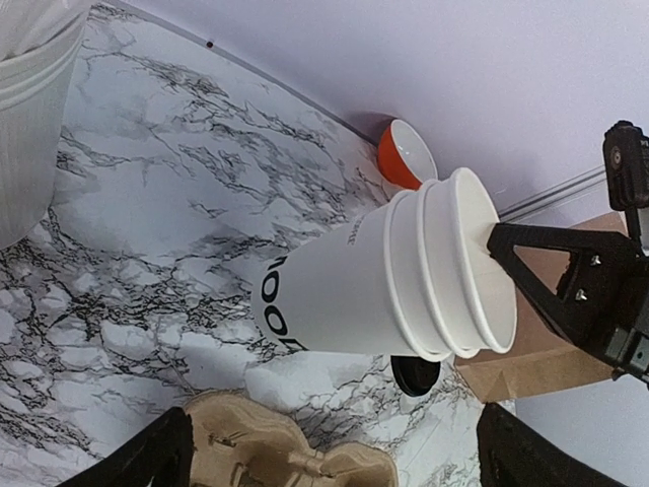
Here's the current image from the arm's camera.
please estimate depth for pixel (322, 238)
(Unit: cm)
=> 18.8 centimeters.
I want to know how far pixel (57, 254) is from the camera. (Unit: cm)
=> The camera is 17.8 centimeters from pixel (57, 254).
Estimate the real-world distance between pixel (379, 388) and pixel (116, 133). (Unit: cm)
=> Roughly 35.6 centimeters in a straight line.
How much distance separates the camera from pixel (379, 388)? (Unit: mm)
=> 349 millimeters.
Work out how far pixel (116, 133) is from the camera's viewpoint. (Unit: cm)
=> Somewhere near 23.4 centimeters.
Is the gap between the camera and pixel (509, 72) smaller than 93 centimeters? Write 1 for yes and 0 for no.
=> 1
